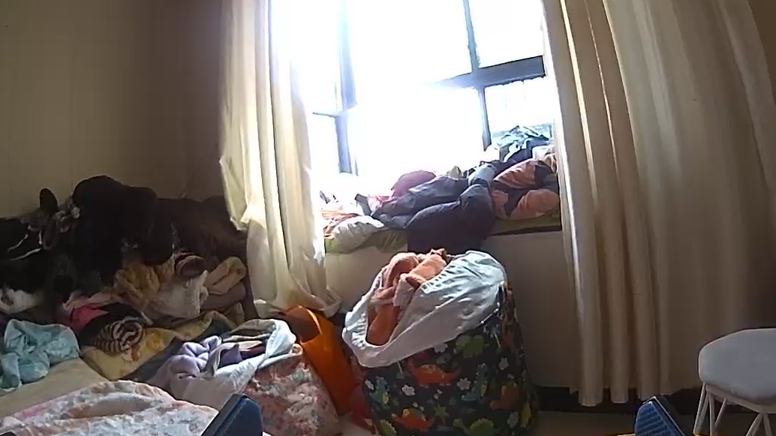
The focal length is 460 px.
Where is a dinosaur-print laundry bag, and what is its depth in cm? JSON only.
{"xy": [458, 398], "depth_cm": 122.6}
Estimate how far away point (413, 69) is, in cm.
243.3
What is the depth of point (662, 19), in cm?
108.4
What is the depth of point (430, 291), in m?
1.218
